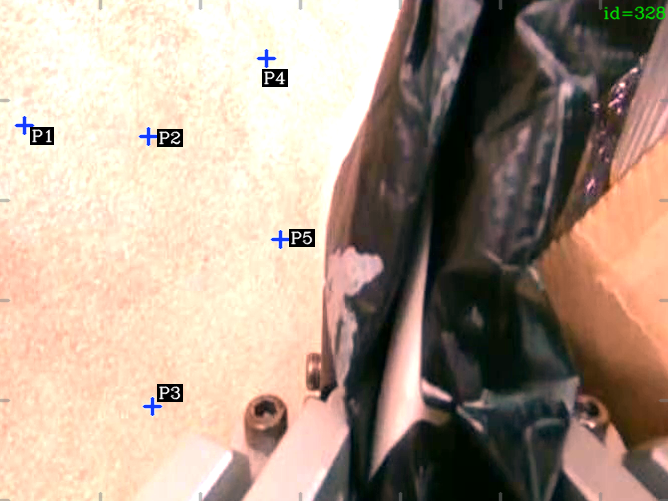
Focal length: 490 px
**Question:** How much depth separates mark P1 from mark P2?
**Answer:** about 62 millimeters

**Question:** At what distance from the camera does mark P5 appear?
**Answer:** about 492 millimeters

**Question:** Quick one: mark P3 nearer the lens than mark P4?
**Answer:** yes

